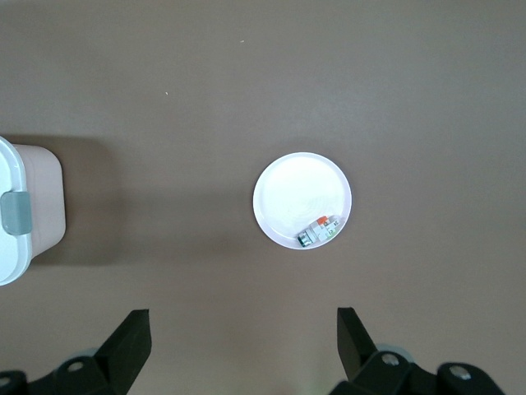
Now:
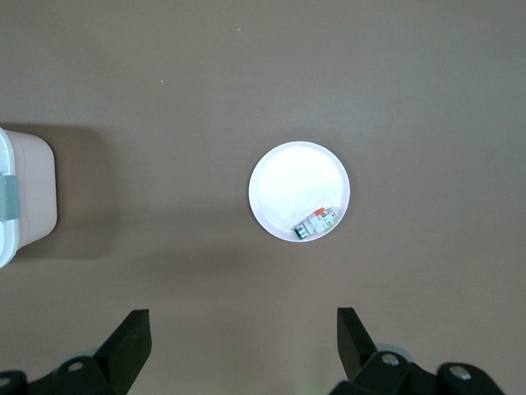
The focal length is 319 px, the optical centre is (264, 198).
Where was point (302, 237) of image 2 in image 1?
[305, 245]
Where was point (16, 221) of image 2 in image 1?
[28, 235]
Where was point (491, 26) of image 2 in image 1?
[491, 38]
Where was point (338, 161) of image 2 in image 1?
[339, 171]
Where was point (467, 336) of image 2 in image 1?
[463, 337]
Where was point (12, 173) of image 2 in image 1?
[24, 189]
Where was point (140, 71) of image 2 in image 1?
[144, 82]
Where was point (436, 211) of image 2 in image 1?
[435, 219]
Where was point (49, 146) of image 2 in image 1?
[56, 157]
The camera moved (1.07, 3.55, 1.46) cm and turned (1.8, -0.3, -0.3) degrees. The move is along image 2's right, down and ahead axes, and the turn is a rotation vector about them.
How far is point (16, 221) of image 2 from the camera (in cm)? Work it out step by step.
In image 1: (28, 235)
Lens distortion: small
Corrected for the turn = (28, 235) rotated by (-1.8, 0.3, 0.3) degrees = (29, 244)
Parallax in y = 244 - 221 = 23 px
Pixels from centre = 244 - 198 = 46 px
Depth = (focal length * move down - pixels from centre * move ahead) / parallax = (319 * 3.55 - 46 * 1.46) / 23 = (1132.45 - 67.16) / 23 = 1065.29 / 23 = 46.3 cm
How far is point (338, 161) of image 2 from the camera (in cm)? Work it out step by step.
In image 1: (339, 171)
Lens distortion: small
Corrected for the turn = (339, 171) rotated by (-1.8, 0.3, 0.3) degrees = (341, 181)
Parallax in y = 181 - 161 = 20 px
Pixels from centre = 181 - 198 = -17 px
Depth = (focal length * move down - pixels from centre * move ahead) / parallax = (319 * 3.55 - (-17) * 1.46) / 20 = (1132.45 - (-24.82)) / 20 = 1157.27 / 20 = 57.9 cm
